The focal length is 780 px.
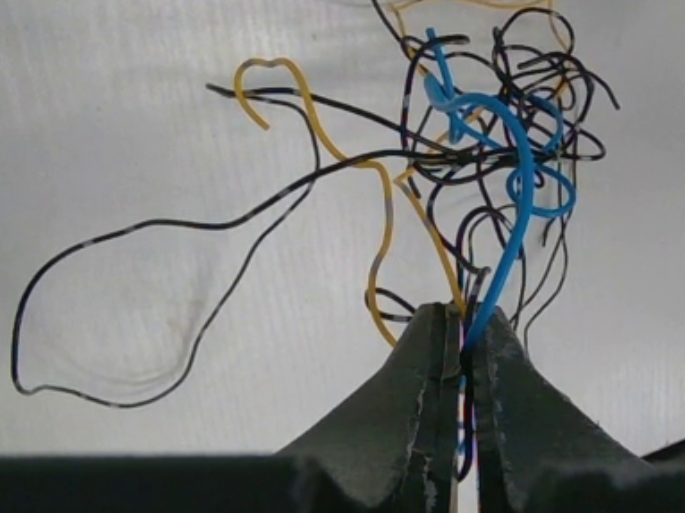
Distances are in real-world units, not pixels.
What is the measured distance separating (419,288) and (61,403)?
142 mm

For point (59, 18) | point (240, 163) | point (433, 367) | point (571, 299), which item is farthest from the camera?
point (571, 299)

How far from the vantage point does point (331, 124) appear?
0.301 meters

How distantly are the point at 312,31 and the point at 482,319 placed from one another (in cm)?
18.6

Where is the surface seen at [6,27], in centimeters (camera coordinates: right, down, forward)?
(-10.1, -7.1, 25.6)

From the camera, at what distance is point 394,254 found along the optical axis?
1.076 feet

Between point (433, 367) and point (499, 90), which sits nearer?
point (433, 367)

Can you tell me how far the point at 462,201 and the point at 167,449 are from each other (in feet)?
0.502

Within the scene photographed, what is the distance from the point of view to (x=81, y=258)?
0.934ft

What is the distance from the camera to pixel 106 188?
0.280m

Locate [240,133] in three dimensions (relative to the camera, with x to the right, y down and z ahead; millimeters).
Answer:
(-36, -45, 291)

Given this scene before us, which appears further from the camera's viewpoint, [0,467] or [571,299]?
[571,299]

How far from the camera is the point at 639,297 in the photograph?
1.266 ft

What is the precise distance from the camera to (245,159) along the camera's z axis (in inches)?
11.58

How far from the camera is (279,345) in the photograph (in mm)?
321

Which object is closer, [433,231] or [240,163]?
[240,163]

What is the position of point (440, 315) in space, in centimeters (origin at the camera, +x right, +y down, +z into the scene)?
(1.7, 1.0, 13.5)

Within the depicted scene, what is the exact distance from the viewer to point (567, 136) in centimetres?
34.1

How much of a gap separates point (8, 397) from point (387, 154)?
0.522 ft

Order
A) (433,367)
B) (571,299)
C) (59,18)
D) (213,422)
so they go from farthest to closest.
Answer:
(571,299), (213,422), (59,18), (433,367)

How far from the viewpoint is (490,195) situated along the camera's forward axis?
336mm

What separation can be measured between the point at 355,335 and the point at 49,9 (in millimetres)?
164

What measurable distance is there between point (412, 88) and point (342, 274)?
8.0cm
